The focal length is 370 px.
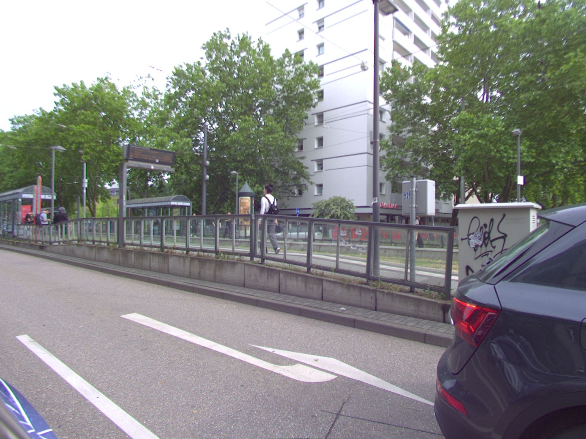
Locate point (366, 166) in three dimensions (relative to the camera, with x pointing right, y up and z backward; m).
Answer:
(7.90, 5.56, -39.12)

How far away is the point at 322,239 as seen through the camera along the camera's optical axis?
20176 millimetres

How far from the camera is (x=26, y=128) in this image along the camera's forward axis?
51701mm

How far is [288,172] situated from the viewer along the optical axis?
47.0 m

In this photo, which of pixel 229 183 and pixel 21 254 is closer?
pixel 21 254

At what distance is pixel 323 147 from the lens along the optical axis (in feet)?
141

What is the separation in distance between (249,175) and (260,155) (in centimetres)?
402

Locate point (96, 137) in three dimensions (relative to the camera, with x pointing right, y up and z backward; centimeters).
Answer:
(-2121, 859, -4021)

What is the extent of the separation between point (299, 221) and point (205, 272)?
2.90 meters

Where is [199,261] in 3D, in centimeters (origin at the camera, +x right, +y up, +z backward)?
(-212, -93, -836)

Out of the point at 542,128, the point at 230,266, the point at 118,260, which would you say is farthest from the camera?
the point at 542,128

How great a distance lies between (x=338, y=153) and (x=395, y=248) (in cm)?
2821

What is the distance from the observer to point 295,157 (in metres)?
42.1

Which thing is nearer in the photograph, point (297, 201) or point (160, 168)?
point (160, 168)

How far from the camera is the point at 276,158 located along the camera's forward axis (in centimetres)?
4168

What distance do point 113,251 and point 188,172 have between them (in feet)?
91.4

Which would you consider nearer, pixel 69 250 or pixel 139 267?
pixel 139 267

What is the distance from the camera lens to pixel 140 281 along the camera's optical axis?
922 cm

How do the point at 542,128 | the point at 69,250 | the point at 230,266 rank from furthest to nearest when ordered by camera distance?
the point at 542,128 → the point at 69,250 → the point at 230,266

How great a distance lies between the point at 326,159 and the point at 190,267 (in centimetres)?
3566

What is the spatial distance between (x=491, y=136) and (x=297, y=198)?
78.5 ft

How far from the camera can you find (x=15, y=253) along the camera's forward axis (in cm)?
1845

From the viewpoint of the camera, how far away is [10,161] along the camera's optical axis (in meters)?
58.6
